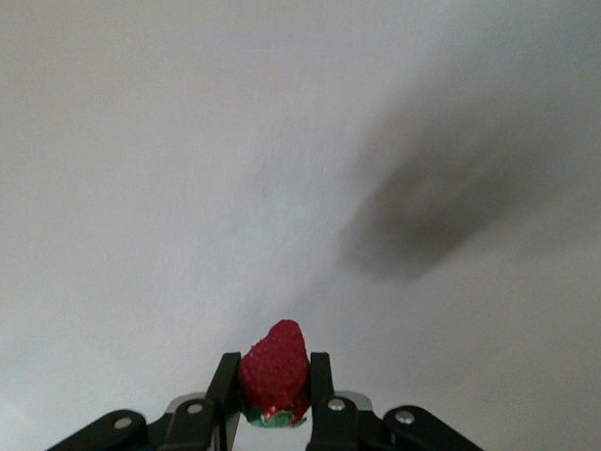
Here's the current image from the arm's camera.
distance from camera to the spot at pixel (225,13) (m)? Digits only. 0.168
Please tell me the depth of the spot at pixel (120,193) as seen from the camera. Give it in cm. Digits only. 23.1
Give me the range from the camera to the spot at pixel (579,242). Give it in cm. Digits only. 15.9
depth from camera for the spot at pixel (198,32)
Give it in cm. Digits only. 17.5
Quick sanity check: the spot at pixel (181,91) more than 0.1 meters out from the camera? yes
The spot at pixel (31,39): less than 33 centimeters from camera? yes
